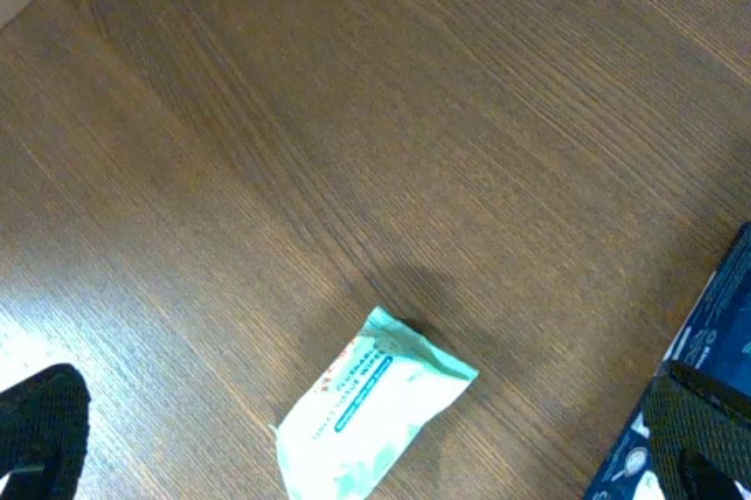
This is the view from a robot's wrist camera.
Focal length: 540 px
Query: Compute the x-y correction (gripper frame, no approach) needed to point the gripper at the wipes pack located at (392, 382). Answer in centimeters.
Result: 0.3 cm right, 14.0 cm down
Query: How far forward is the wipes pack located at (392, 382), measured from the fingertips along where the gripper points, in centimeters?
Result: ~14.6 cm
